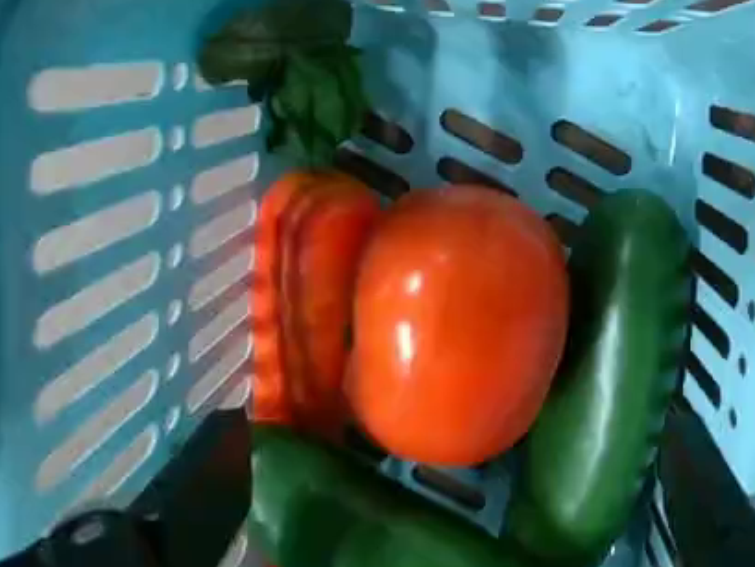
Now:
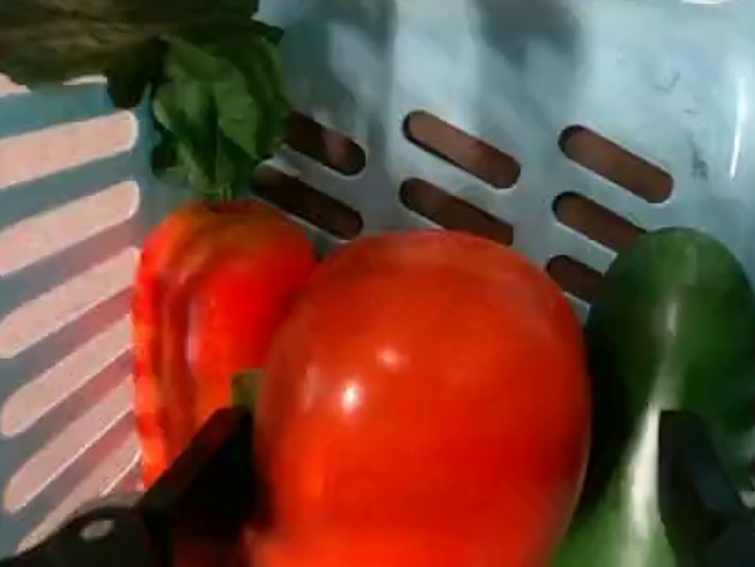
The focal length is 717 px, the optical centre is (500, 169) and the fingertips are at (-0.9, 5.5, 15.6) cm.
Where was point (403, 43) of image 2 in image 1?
[441, 61]
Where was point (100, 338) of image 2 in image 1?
[238, 257]
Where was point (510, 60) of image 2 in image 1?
[517, 73]
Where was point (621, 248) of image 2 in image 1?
[591, 206]
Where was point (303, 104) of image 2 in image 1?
[370, 102]
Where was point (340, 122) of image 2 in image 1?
[393, 116]
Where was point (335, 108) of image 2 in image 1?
[390, 106]
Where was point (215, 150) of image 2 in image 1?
[313, 133]
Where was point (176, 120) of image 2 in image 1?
[288, 112]
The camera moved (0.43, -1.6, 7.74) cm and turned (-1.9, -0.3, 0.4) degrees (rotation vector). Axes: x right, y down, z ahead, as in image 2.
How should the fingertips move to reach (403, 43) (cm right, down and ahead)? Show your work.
Same point in image 1: (441, 61)
Lens distortion: small
With the camera's turn undone = (441, 61) rotated by (1.9, 0.3, -0.4) degrees = (444, 37)
Shift in x = 444 - 403 = 41 px
Pixels from centre = 444 - 500 = -56 px
Depth = (focal length · move right - pixels from centre · move ahead) / shift = (717 · 0.43 - (-56) · 7.74) / 41 = (308.31 - (-433.44)) / 41 = 741.75 / 41 = 18.1 cm
Right of the camera = (x - centre x) · depth / focal length = (403 - 500) · 18.1 / 717 = -2.4 cm
Down from the camera = (y - centre y) · depth / focal length = (43 - 169) · 18.1 / 717 = -3.2 cm
From the fingertips = (right, down, depth) - fingertips = (-2.4, -3.2, 18.1) - (-0.9, 5.5, 15.6) = (-1.5, -8.7, 2.5) cm
Between the fingers? no
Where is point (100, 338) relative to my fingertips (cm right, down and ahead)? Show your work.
Same point in image 1: (238, 257)
Lens distortion: small
With the camera's turn undone = (238, 257) rotated by (1.9, 0.3, -0.4) degrees = (244, 235)
Shift in x = 244 - 100 = 144 px
Pixels from centre = 244 - 500 = -256 px
Depth = (focal length · move right - pixels from centre · move ahead) / shift = (717 · 0.43 - (-256) · 7.74) / 144 = (308.31 - (-1981.44)) / 144 = 2289.75 / 144 = 15.9 cm
Right of the camera = (x - centre x) · depth / focal length = (100 - 500) · 15.9 / 717 = -8.9 cm
Down from the camera = (y - centre y) · depth / focal length = (338 - 169) · 15.9 / 717 = 3.7 cm
From the fingertips = (right, down, depth) - fingertips = (-8.9, 3.7, 15.9) - (-0.9, 5.5, 15.6) = (-8.0, -1.8, 0.3) cm
Between the fingers? no
